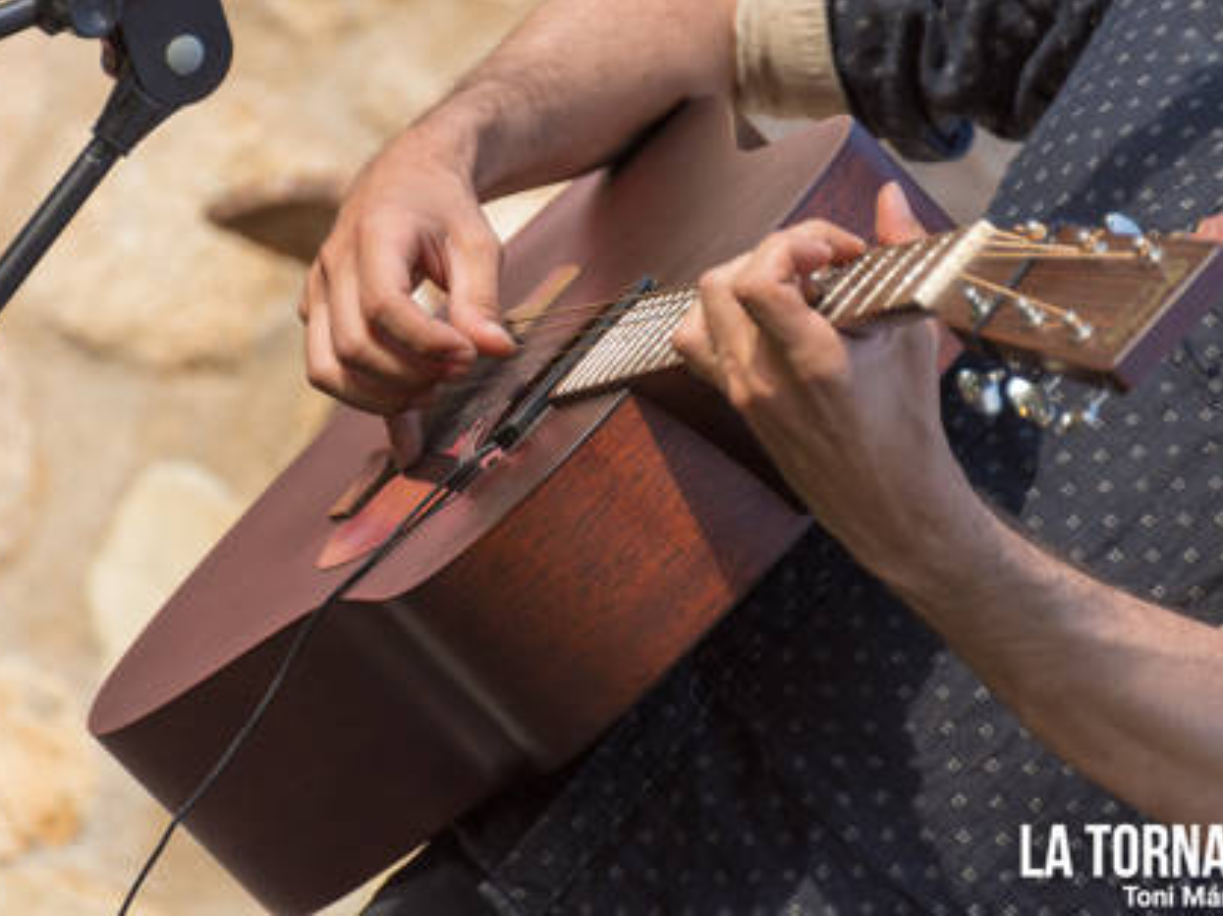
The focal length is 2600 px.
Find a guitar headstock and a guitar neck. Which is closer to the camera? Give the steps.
Guitar headstock: pixel (1083, 296), depth: about 114.7 cm
Guitar neck: pixel (832, 284), depth: about 126.6 cm
Depths: 114.7 < 126.6
Closer: guitar headstock
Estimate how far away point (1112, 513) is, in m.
1.497
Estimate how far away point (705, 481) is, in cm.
143.4
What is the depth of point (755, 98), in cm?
185.3
